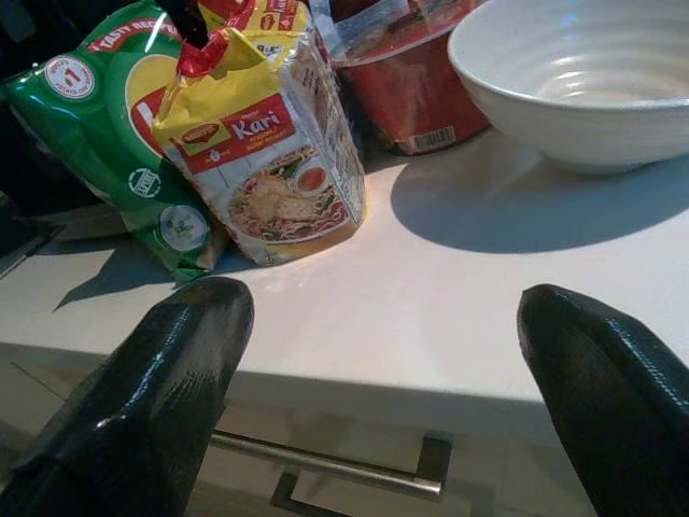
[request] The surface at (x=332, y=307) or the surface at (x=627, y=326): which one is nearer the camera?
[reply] surface at (x=627, y=326)
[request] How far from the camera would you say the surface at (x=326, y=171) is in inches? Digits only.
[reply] 10.3
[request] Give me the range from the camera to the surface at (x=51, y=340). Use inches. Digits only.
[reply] 13.6
